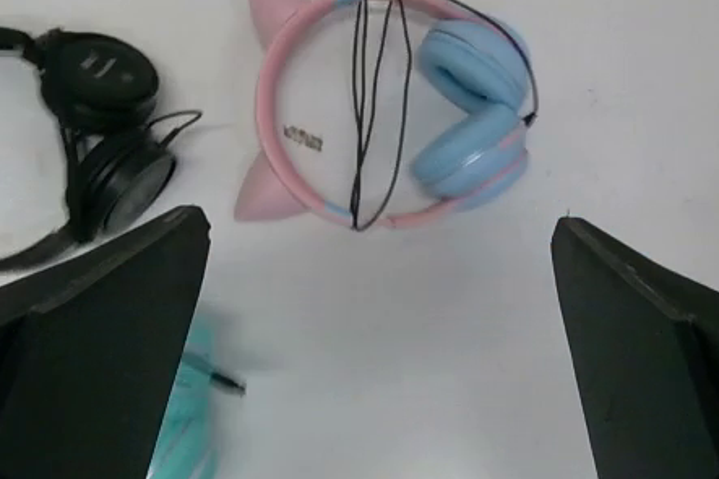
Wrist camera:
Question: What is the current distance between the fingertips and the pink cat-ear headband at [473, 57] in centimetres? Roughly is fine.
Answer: Around 32 cm

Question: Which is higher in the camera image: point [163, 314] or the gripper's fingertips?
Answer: The gripper's fingertips

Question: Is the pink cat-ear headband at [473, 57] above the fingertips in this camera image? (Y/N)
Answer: Y

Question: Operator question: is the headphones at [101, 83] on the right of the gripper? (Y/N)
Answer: N

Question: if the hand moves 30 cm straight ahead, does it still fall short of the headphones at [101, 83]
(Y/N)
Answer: N

